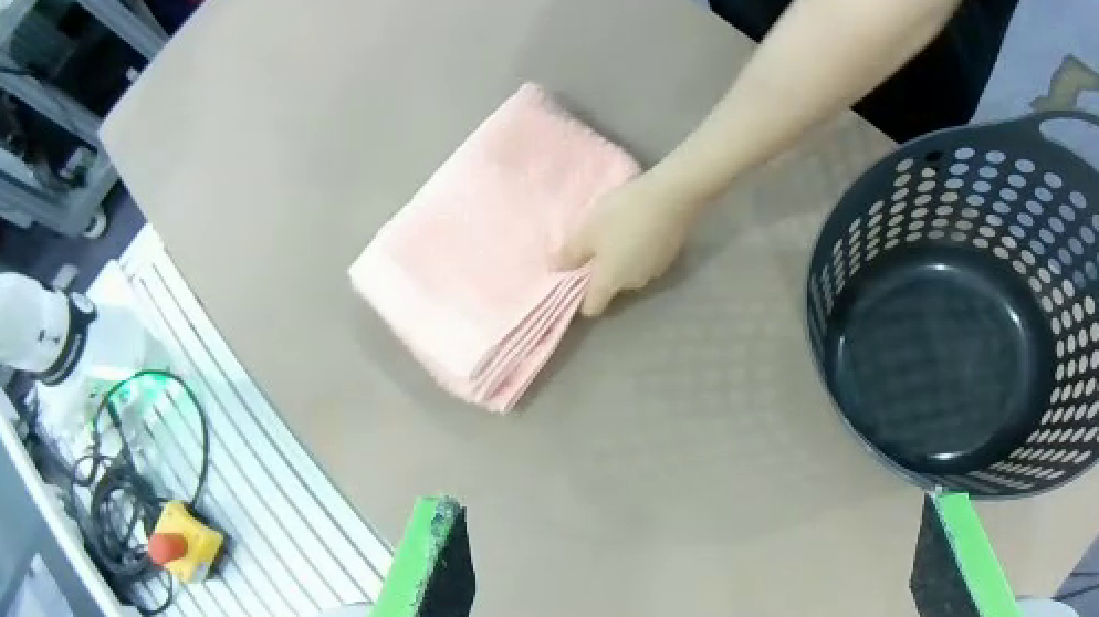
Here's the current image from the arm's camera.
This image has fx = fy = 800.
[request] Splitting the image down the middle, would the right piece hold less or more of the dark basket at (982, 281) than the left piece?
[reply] More.
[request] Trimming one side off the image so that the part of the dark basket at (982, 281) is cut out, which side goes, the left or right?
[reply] Right.
